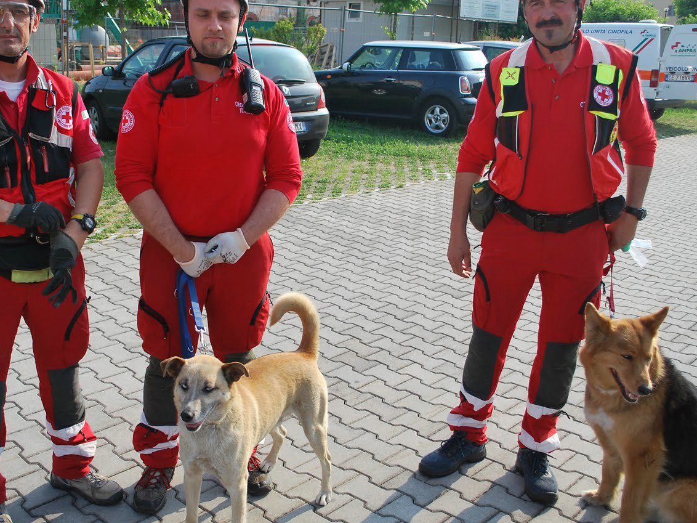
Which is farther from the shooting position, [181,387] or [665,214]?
[665,214]

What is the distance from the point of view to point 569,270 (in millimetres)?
3437

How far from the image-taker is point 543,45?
340 centimetres

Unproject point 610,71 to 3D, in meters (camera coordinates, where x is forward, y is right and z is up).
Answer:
(3.33, 1.24, 0.90)

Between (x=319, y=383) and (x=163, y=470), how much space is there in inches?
35.4

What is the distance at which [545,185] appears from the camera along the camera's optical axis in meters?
3.38

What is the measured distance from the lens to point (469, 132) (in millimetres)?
3670

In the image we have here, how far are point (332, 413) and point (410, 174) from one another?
25.3 feet

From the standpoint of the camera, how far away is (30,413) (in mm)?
4144

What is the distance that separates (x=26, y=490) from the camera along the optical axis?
343 cm

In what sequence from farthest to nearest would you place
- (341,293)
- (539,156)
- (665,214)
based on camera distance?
(665,214) → (341,293) → (539,156)

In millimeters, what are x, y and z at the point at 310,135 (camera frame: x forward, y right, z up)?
(11435, -640, 2115)

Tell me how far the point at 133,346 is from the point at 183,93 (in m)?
2.68

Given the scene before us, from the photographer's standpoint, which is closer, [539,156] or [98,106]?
[539,156]

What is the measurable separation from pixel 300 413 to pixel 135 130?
1.57m

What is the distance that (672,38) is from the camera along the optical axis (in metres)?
18.8

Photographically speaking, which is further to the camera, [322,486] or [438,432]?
[438,432]

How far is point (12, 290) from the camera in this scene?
9.66ft

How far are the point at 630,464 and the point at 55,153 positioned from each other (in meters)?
2.98

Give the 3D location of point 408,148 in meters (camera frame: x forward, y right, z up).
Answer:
(13.34, 1.15, 2.18)

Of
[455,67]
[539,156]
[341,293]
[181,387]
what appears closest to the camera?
[181,387]

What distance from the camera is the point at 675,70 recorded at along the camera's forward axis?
1852cm

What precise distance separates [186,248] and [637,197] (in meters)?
2.25
